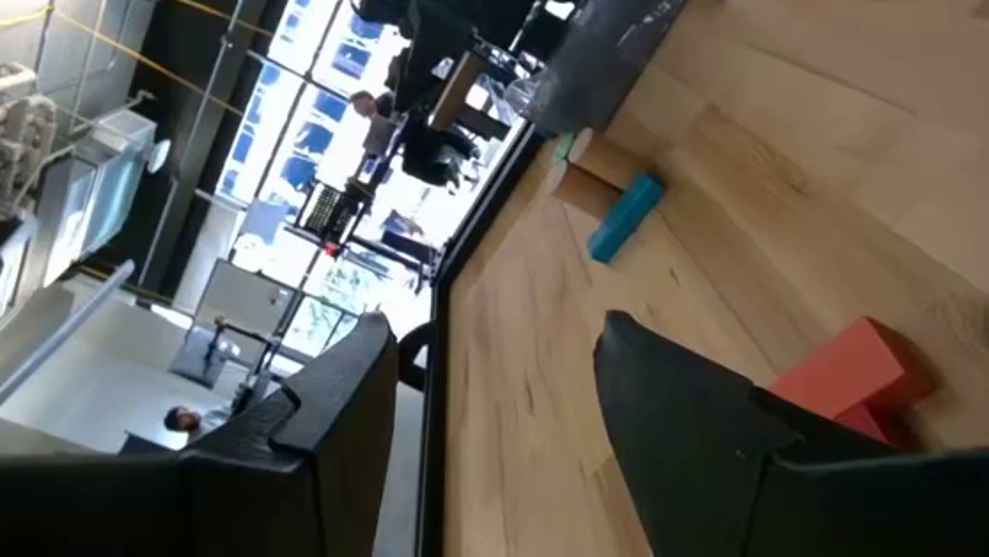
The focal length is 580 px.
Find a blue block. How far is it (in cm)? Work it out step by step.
Pixel: (638, 201)
Edge pixels: (593, 256), (656, 179)
Size in the image = sqrt((656 - 593)^2 + (256 - 179)^2) = 99 px
Physical size ≈ 7.1 cm
Depth = focal length * physical size / size in the image = 580 * 7.1 / 99 = 41.6 cm
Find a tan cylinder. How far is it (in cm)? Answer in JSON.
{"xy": [575, 187], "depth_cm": 46.1}
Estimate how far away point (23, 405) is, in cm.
384.6
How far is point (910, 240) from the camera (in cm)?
21.2
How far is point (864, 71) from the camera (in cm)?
26.6
